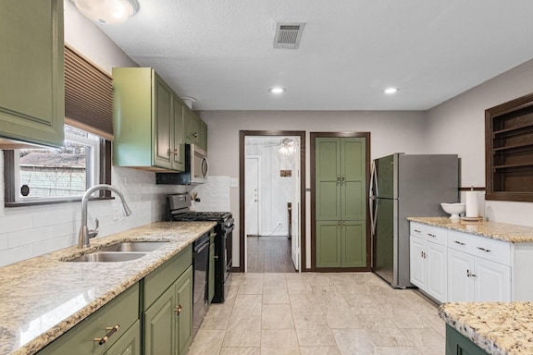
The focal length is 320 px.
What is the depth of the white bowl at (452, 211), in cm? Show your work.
Edges: (440, 205), (464, 205)
Real size ≈ 27.7 cm
Size in the image = 464 − 440 = 24 px
Depth = focal length × real size / size in the image = 320 × 27.7 / 24 = 369.3 cm
